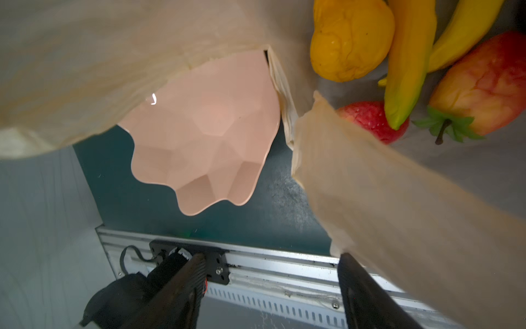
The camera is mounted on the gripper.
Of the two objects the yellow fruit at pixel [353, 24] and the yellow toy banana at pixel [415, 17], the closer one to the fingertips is the yellow fruit.
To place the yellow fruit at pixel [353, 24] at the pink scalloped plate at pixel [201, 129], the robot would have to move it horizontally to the left in the image.
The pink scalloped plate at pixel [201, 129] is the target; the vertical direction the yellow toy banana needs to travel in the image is down.
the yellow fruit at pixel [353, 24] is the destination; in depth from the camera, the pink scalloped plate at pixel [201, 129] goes closer
